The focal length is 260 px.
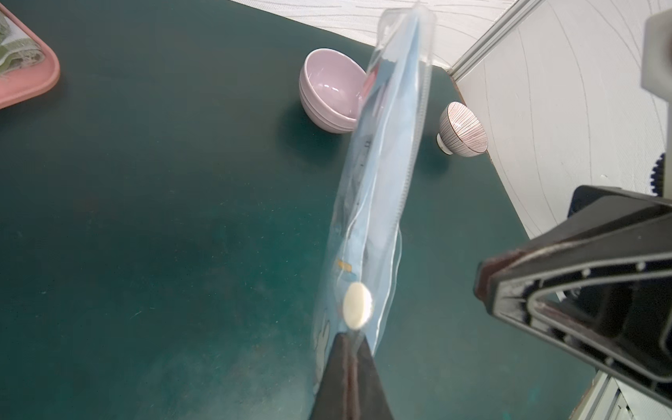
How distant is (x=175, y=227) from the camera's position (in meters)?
0.254

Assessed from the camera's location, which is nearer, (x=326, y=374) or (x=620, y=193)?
(x=326, y=374)

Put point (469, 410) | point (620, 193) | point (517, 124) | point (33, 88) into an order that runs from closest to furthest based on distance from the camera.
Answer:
point (620, 193)
point (33, 88)
point (469, 410)
point (517, 124)

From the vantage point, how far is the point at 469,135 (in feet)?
1.735

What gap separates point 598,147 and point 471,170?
24.3 cm

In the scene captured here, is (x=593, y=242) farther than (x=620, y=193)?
No

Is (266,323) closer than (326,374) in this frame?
No

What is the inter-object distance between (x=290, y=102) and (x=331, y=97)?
0.194ft

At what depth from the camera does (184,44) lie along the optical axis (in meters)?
0.328

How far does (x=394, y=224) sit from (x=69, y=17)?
391 millimetres

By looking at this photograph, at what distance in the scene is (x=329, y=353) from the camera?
0.085 m

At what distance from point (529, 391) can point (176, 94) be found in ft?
2.026

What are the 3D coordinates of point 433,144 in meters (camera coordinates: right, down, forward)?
(0.195, -0.123, 0.517)

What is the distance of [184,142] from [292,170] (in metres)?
0.118

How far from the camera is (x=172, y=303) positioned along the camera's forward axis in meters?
0.233

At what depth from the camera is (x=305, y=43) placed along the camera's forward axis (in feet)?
1.446

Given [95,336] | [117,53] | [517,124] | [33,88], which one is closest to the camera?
[95,336]

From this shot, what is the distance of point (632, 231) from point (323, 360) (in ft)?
0.386

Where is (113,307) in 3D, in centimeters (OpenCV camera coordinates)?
(-17.2, 7.1, 21.5)

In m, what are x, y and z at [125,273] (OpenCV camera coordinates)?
(-0.171, 0.048, 0.225)

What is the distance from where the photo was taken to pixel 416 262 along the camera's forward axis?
0.385 meters

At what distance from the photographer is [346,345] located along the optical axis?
0.276 ft

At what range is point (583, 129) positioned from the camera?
51.5cm
